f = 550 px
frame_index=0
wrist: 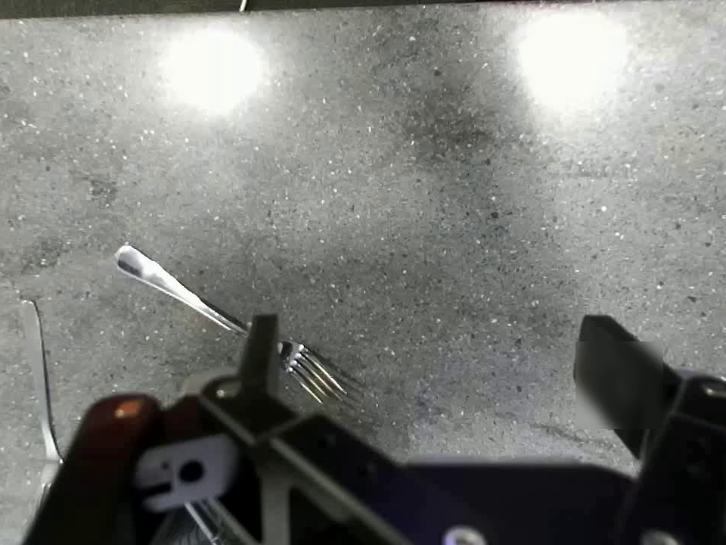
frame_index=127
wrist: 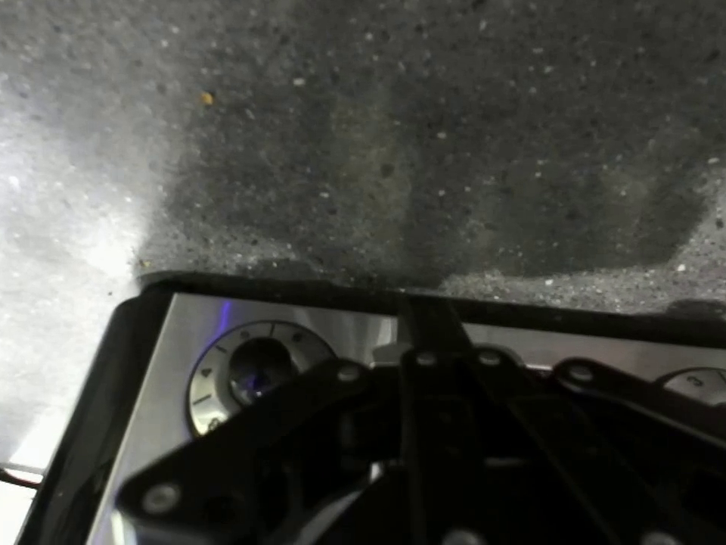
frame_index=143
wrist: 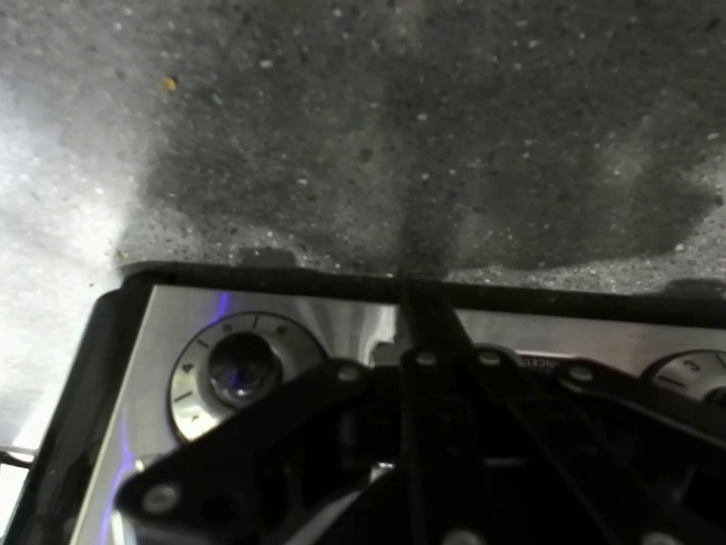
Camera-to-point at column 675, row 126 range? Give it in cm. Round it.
About 14 centimetres.

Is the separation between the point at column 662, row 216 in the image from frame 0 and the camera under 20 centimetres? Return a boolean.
False

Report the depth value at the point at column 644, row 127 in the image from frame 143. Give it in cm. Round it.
Looks like 14 centimetres.

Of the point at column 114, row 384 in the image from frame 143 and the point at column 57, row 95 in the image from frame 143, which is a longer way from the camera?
Probably the point at column 114, row 384 in the image from frame 143.

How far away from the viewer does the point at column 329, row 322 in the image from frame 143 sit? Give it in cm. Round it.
Depth: 19 centimetres.

